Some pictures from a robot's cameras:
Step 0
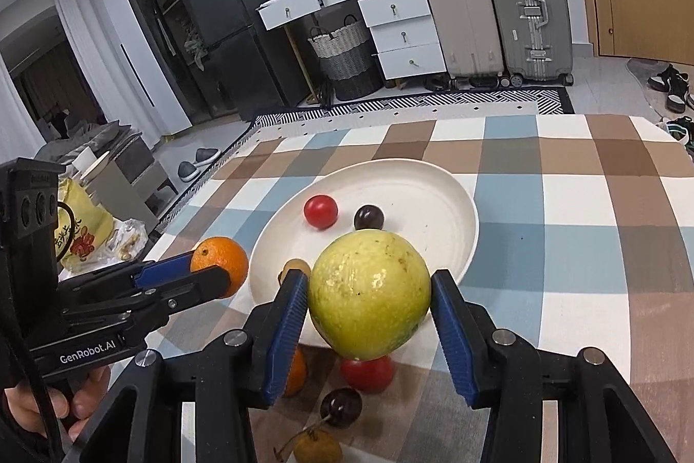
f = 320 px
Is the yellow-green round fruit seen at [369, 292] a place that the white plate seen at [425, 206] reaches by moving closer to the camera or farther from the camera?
Closer.
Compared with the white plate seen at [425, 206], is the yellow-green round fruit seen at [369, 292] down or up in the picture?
Down.
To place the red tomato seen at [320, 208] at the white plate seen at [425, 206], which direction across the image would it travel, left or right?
Right.
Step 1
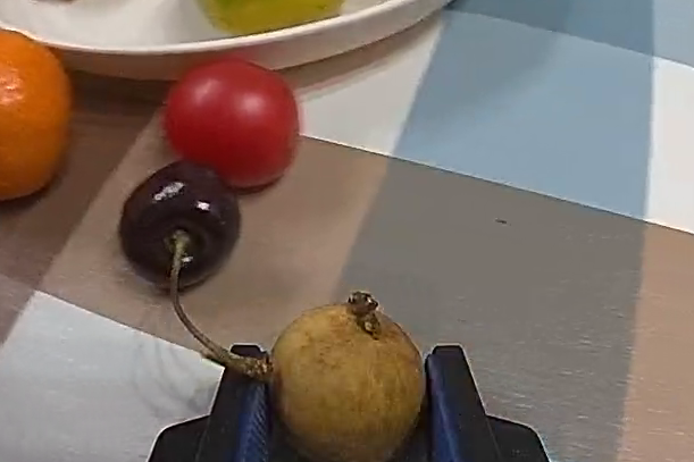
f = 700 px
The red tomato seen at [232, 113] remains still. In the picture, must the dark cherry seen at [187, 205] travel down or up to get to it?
Up.
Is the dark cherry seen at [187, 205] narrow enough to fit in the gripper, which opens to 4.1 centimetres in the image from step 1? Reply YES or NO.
YES.
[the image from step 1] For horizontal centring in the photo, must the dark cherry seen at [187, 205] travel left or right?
Right.
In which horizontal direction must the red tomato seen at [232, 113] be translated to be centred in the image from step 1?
Right.
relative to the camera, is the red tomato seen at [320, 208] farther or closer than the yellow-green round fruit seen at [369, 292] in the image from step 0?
Farther.
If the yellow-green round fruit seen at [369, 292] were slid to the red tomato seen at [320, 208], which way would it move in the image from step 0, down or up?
Up.
